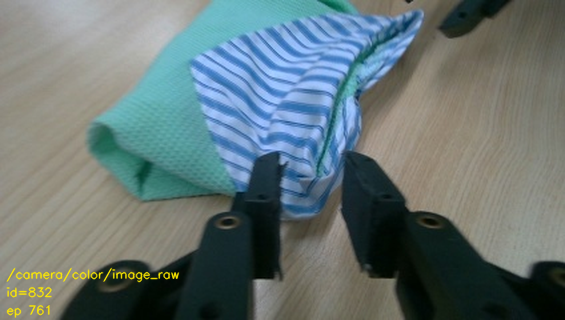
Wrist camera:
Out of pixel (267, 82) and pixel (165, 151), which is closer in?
Pixel (165, 151).

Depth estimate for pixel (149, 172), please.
146 mm.

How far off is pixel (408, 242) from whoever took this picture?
67 mm.

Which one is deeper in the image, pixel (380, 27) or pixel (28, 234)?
Pixel (380, 27).

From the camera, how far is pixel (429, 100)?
166 mm.

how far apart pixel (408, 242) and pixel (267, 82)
110 mm.

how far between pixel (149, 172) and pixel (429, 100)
159 mm.

